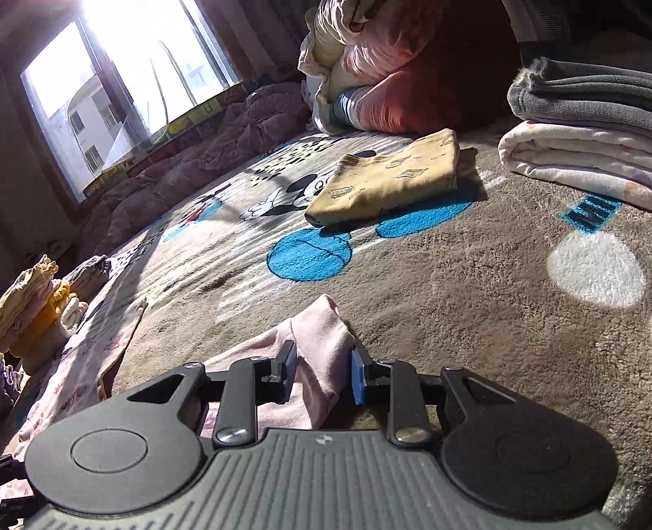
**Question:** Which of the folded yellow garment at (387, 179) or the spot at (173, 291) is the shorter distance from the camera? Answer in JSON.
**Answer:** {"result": "folded yellow garment at (387, 179)"}

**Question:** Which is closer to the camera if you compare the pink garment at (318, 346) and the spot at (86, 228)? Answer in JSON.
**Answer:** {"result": "pink garment at (318, 346)"}

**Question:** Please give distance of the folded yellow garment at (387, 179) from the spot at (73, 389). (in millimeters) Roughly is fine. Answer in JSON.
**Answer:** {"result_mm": 447}

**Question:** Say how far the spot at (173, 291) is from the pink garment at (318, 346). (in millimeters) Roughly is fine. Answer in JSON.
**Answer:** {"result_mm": 300}

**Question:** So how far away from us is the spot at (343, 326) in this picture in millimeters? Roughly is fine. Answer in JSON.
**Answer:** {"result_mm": 145}

